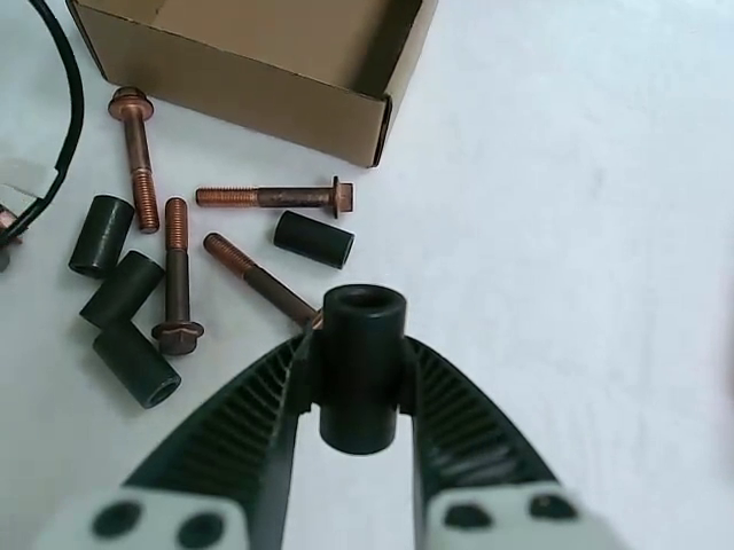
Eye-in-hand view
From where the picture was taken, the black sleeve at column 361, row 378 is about 12.8 cm away.
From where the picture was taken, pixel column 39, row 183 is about 24.6 cm away.
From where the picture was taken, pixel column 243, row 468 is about 8.8 cm away.
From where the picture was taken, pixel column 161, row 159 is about 26.0 cm away.
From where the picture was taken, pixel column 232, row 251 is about 23.7 cm away.
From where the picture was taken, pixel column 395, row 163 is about 27.7 cm away.
